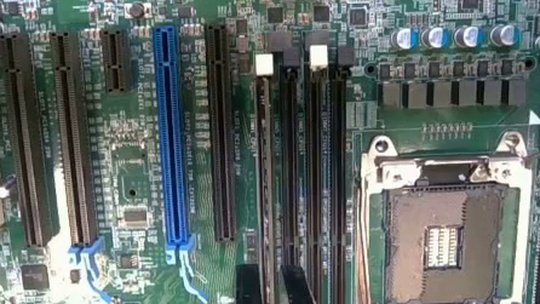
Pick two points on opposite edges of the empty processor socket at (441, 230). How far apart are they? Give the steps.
Physical size ≈ 7.2 cm
Edges: (367, 230), (528, 230)
Apparent size = 528 − 367 = 161 px
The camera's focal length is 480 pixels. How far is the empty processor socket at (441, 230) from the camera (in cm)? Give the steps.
Distance = focal length × physical size / apparent size = 480 × 7.2 / 161 = 21.5 cm
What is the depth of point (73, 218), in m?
0.202
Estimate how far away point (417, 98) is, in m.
0.194
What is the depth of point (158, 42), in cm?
18.8
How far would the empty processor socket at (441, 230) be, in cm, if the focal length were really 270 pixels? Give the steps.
Distance = focal length × physical size / apparent size = 270 × 7.2 / 161 = 12.1 cm
